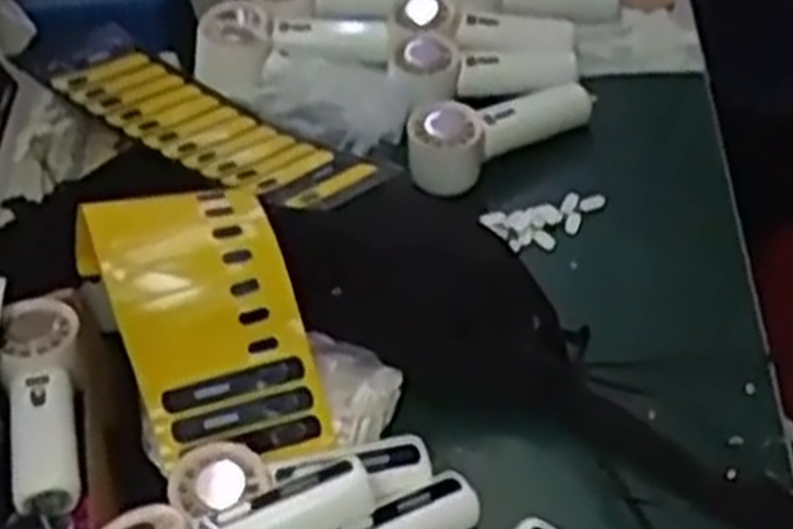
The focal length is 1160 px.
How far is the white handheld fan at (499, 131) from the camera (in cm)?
93.1
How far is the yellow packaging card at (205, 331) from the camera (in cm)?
74.7
